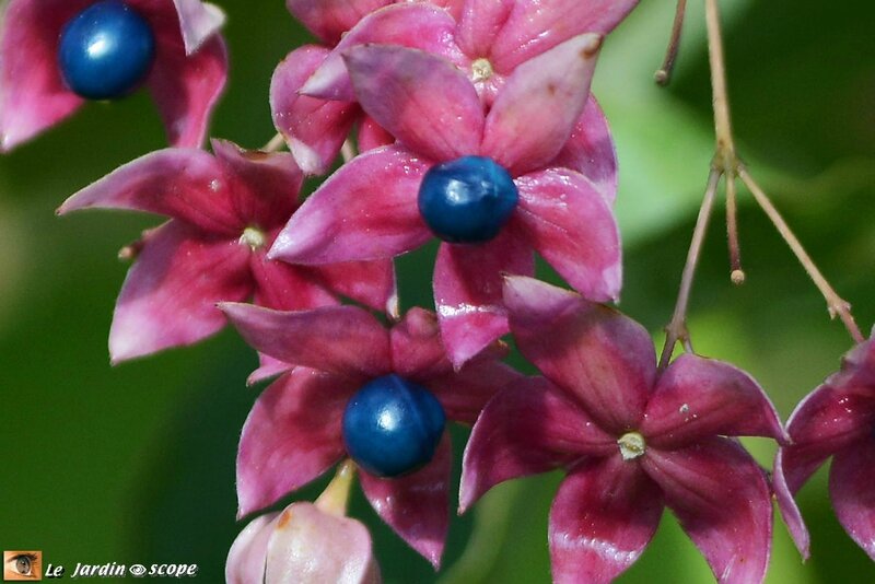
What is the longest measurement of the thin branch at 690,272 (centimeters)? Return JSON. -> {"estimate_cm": 1.4}
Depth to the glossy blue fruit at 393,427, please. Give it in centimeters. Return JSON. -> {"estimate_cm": 12.7}
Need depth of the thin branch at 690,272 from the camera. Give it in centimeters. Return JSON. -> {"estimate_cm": 12.8}
